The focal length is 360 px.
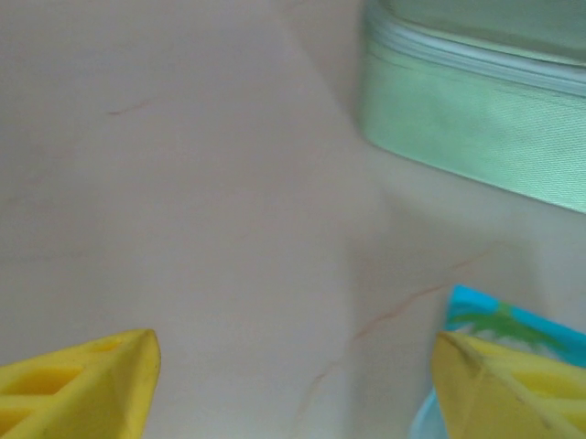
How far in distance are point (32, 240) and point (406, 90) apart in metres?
0.265

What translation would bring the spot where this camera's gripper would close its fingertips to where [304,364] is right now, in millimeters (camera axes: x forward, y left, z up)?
(99, -6, -44)

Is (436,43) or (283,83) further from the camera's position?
(283,83)

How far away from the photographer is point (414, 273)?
208 millimetres

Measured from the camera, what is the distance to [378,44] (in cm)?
19.2

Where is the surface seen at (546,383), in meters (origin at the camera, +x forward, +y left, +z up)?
(0.072, -0.051, -0.033)

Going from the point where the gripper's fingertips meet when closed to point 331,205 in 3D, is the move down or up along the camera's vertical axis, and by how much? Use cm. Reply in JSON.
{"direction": "up", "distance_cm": 4.3}

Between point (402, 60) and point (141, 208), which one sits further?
point (141, 208)

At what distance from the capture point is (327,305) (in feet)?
0.674

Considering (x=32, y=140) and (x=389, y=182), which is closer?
(x=389, y=182)

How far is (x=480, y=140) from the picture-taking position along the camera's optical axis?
20.9 centimetres

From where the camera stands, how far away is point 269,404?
0.611ft

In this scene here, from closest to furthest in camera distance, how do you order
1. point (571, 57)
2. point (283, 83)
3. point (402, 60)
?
point (571, 57)
point (402, 60)
point (283, 83)

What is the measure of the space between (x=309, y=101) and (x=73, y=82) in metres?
0.213

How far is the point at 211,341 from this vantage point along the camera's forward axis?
204 mm

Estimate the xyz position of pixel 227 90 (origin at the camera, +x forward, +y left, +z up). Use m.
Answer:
(0.290, 0.051, 0.105)

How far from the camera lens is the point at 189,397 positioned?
7.57 inches

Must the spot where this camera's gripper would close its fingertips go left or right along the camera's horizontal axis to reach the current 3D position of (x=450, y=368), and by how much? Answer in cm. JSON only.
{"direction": "right", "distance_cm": 3.6}

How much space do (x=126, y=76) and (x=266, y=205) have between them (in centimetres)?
18.6

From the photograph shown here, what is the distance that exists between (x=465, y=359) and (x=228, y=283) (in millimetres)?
160

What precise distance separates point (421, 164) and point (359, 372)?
0.454 feet

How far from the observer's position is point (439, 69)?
186 mm

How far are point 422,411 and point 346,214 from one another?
0.115 m

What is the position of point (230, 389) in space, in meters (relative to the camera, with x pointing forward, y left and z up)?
(0.192, 0.033, -0.091)

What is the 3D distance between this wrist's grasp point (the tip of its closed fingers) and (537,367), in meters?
0.053

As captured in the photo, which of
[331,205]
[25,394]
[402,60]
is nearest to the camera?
[25,394]

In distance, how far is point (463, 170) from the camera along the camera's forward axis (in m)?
0.231
